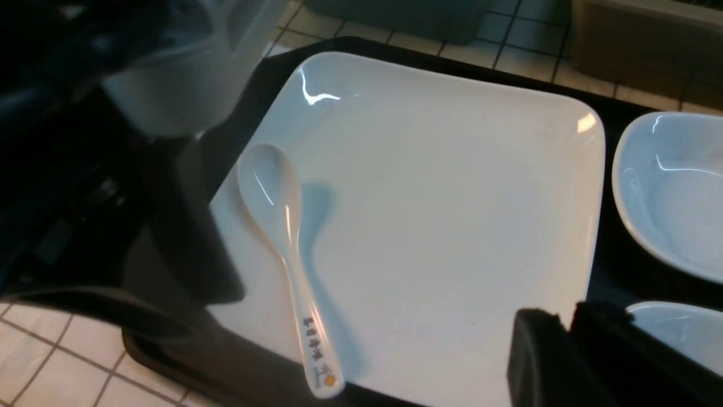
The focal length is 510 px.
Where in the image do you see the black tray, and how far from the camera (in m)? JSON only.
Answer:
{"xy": [608, 282], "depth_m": 0.324}

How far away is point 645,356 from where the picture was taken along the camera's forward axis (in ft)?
0.291

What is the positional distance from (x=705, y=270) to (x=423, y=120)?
212 millimetres

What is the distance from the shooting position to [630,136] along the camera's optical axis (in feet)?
1.148

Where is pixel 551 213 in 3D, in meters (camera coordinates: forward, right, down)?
(0.351, 0.122, 0.000)

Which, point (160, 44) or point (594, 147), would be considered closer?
point (160, 44)

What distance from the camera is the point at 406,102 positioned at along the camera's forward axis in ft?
1.343

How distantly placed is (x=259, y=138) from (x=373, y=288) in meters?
0.145

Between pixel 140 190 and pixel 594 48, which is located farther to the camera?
pixel 594 48

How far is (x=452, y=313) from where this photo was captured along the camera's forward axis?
1.046 ft

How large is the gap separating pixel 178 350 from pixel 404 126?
224 mm

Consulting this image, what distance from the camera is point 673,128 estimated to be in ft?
1.164

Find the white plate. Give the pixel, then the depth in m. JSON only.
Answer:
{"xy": [441, 215], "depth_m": 0.355}

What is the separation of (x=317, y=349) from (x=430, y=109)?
0.206 m

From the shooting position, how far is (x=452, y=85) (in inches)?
16.03

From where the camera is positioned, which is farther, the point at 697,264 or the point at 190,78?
the point at 697,264

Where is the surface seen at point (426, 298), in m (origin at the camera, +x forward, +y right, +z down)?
(0.325, 0.035, 0.054)

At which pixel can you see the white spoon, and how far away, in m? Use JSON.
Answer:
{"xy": [282, 226], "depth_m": 0.356}

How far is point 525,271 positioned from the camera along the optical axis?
33.2 centimetres

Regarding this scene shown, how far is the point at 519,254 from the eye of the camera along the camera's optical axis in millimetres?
338
